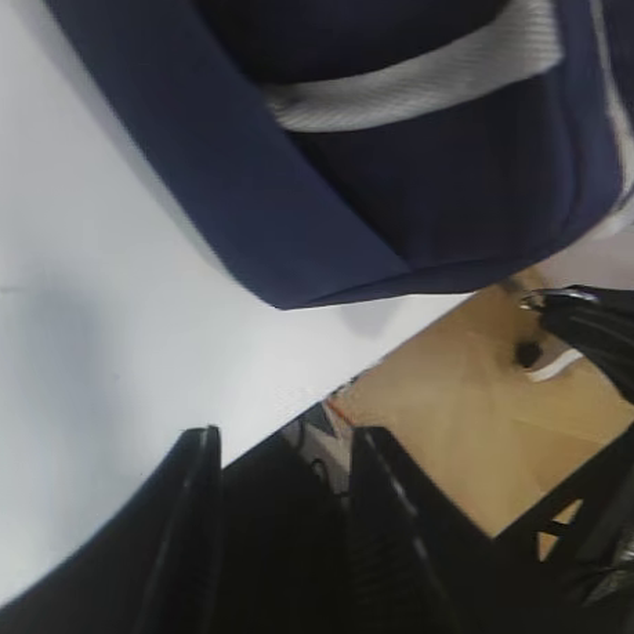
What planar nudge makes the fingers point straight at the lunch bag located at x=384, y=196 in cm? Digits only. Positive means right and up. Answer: [+3.5, +2.1]
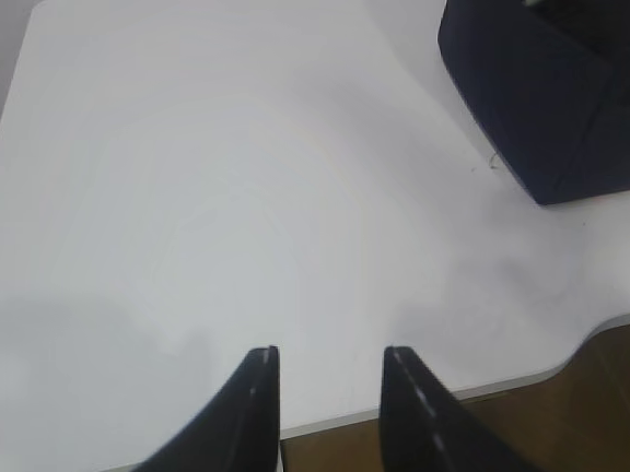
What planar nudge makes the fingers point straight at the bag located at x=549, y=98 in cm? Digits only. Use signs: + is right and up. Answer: [+14.7, +3.4]
